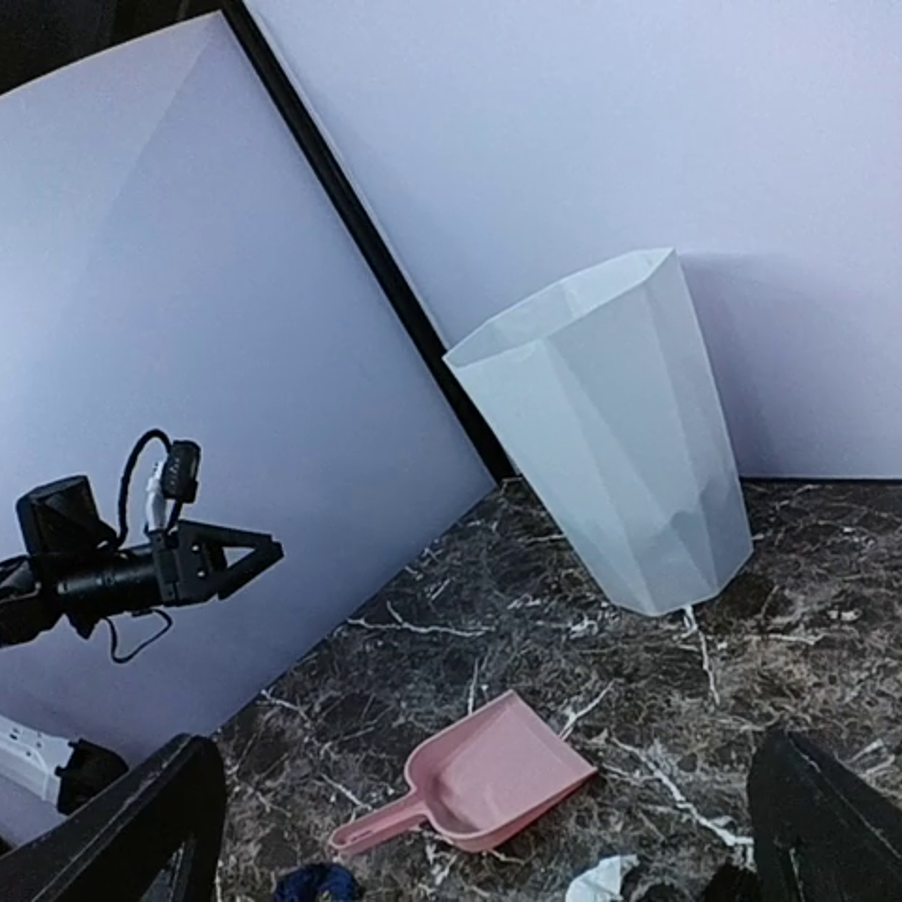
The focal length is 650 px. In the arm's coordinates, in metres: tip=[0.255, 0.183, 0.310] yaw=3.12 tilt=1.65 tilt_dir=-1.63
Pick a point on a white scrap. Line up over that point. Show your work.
White scrap: at (606, 878)
Going straight down, the gripper lands: below the picture
Error right in the picture ≈ -0.063 m
Error up in the picture ≈ 0.158 m
Picture right, in the arm's axes = (cos(yaw), sin(yaw)) = (cos(3.12), sin(3.12)) = (-1.000, 0.022)
Picture up, in the arm's axes = (-sin(yaw), cos(yaw)) = (-0.022, -1.000)
Move = error right × picture right + error up × picture up = -0.063 × (-1.000, 0.022) + 0.158 × (-0.022, -1.000) = (0.060, -0.159) m
Target = tip + move = (0.255, 0.183) + (0.060, -0.159) = (0.315, 0.024) m
Length of the move = √(0.060² + (-0.159)²) = 0.170 m
Lined up to begin with (within 0.02 m)? 0.170 ≥ 0.02, so no
